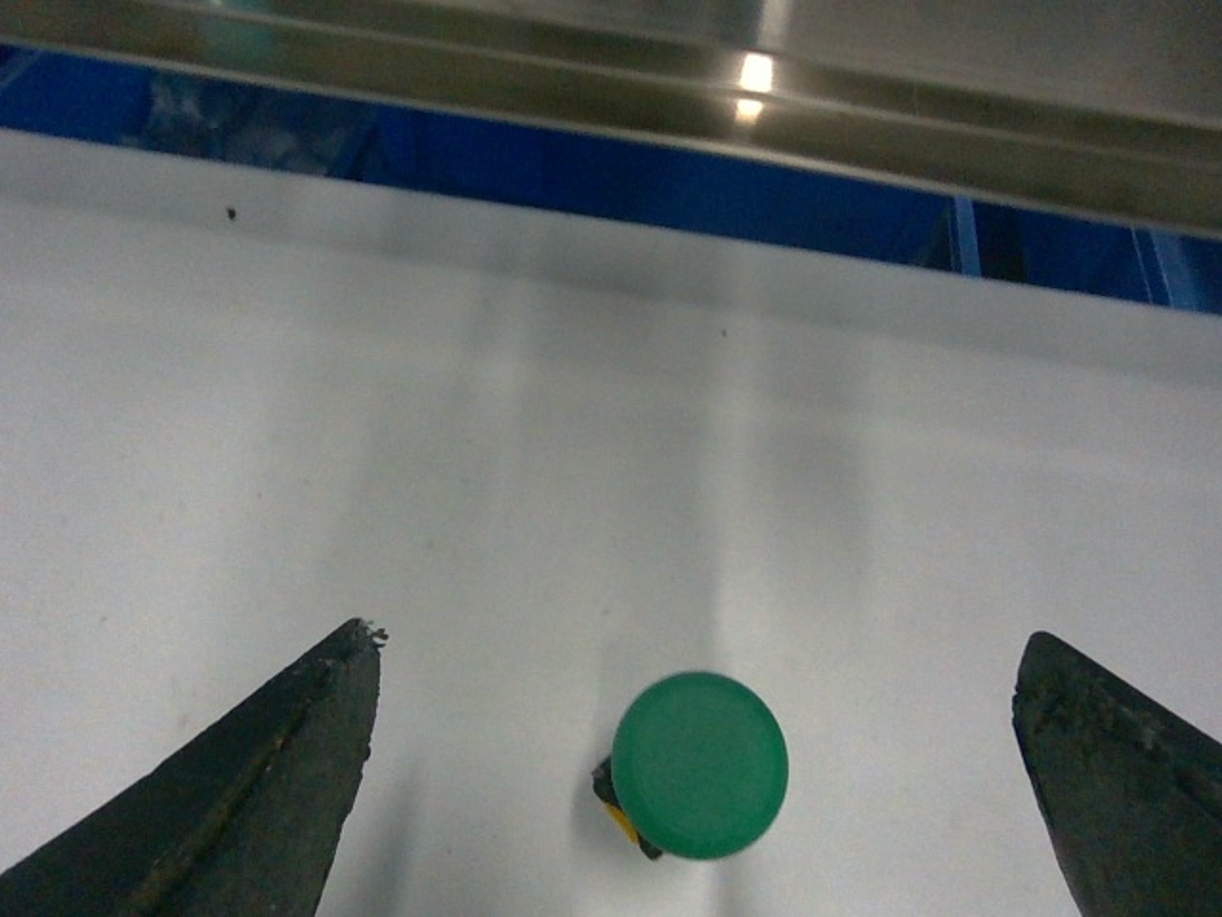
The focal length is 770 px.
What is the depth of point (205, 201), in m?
0.308
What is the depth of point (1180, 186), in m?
0.224
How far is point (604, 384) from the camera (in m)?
0.284
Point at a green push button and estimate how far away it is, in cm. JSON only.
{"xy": [699, 763], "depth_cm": 15.9}
